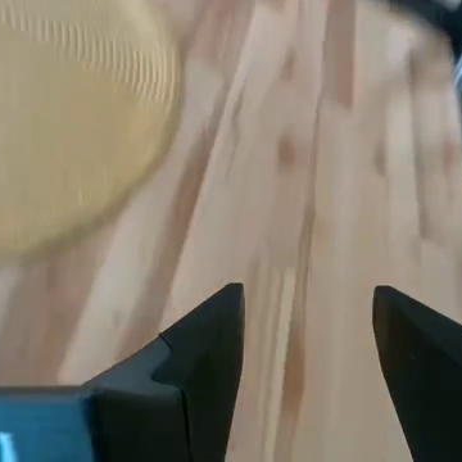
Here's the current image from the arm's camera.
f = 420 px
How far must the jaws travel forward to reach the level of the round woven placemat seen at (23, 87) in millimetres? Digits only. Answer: 189
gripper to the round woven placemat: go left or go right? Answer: left
